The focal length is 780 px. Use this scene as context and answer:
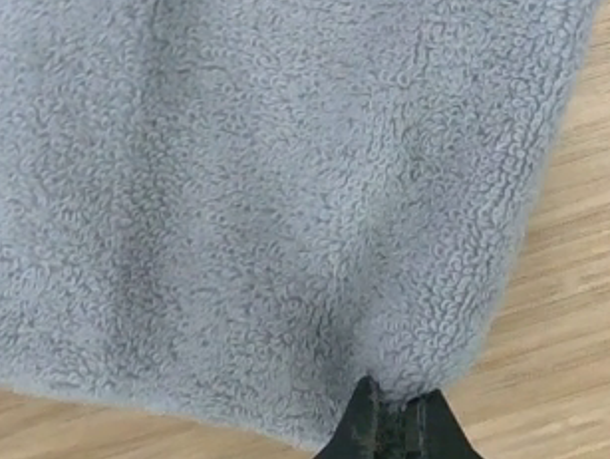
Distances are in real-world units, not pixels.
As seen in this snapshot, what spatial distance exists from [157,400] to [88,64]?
67 millimetres

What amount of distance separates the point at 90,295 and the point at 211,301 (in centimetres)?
2.4

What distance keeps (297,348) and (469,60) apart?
6.3 cm

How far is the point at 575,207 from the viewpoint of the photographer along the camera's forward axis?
15.7 centimetres

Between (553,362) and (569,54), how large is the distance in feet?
0.220

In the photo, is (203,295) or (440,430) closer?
(440,430)

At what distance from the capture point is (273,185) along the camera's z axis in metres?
0.151

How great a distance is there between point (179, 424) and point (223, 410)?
0.015m

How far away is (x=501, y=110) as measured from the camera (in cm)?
13.6

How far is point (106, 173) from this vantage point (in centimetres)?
15.5

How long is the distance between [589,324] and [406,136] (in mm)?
60

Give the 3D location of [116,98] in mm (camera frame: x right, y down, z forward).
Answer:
(-34, -23, 152)

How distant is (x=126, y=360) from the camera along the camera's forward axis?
164 mm

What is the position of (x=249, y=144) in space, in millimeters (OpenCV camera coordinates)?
(-10, -16, 150)

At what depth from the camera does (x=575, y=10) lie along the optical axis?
0.133 m

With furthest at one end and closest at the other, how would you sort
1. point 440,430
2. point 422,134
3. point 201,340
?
point 201,340 > point 422,134 > point 440,430

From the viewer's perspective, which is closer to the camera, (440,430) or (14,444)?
(440,430)

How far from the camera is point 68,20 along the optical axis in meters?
0.150

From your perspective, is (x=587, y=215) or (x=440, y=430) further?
(x=587, y=215)

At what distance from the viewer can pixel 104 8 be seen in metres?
0.149

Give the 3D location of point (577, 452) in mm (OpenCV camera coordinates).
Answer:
(62, 51, 168)

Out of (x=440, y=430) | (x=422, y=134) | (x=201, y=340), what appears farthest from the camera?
(x=201, y=340)

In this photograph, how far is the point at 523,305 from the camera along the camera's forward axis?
0.162 m
